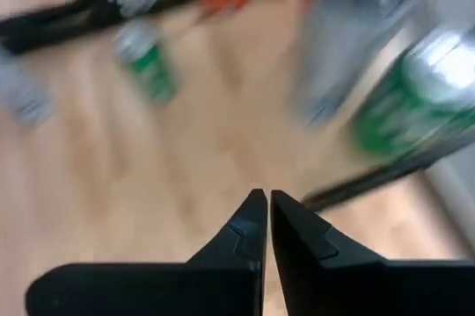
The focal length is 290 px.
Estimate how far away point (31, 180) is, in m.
0.429
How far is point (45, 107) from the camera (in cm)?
44.3
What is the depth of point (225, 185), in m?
0.431
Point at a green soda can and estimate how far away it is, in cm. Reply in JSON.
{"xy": [139, 51], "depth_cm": 36.2}
